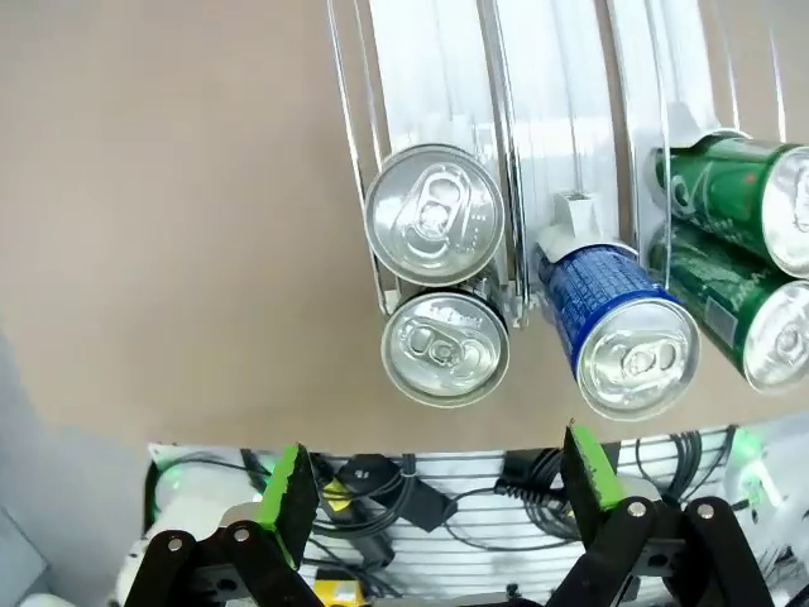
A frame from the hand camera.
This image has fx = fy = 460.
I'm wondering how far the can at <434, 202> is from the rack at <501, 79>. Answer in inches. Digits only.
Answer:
5
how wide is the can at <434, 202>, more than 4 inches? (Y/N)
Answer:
N.
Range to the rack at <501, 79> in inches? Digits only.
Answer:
10
